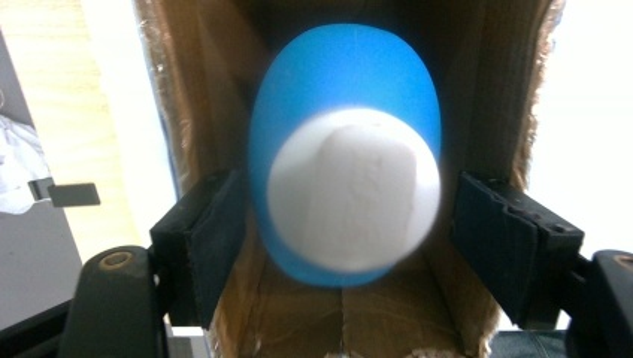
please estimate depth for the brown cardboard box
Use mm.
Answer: 111 millimetres
